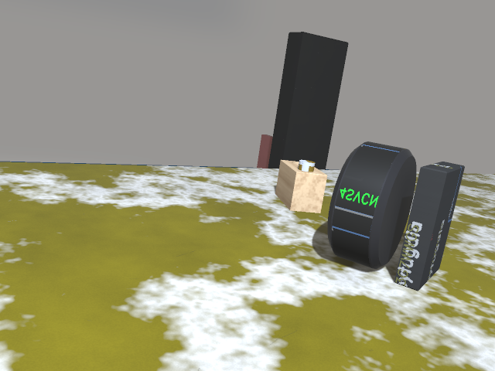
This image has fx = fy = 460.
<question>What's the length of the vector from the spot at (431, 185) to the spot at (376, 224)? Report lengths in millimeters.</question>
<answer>41</answer>
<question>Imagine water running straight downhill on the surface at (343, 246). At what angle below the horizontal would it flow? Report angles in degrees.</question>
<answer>53</answer>
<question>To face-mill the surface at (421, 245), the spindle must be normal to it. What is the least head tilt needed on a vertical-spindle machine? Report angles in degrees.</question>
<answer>90</answer>
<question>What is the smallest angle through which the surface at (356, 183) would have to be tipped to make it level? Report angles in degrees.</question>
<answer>63</answer>
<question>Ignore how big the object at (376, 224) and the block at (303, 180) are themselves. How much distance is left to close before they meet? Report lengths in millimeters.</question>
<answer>78</answer>
